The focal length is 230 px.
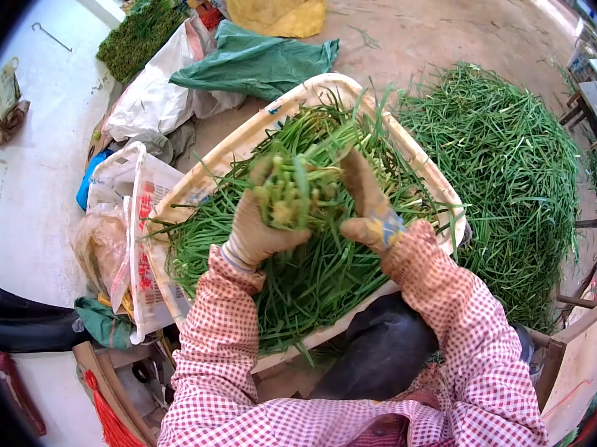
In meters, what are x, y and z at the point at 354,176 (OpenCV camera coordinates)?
(0.076, -0.064, 0.301)

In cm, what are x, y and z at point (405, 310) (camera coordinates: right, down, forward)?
(15.2, 12.7, 28.8)

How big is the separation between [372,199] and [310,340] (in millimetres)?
285

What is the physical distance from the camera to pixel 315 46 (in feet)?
2.62

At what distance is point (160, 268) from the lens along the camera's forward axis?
529 mm

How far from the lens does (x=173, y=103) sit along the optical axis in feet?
2.93

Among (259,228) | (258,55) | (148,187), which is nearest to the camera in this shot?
(259,228)

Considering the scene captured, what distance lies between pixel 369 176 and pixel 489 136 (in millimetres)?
564

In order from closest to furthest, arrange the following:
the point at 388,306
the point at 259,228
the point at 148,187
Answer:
the point at 259,228, the point at 388,306, the point at 148,187

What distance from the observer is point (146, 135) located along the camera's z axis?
869mm

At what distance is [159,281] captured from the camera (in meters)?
0.51

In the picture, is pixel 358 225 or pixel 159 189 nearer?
pixel 358 225

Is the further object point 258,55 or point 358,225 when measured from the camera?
point 258,55

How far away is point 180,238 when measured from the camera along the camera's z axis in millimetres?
602

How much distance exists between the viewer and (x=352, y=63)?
2.714 ft

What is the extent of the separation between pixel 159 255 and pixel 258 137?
416mm

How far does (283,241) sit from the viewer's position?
0.873ft

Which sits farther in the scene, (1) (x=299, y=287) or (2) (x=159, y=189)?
(2) (x=159, y=189)

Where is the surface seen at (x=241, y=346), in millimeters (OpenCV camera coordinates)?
(-87, 183, 298)

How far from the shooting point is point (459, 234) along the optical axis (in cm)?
33.9

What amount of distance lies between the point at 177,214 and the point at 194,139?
0.58m

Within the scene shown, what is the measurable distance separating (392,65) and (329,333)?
3.425 feet

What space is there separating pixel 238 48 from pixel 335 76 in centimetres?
63.8
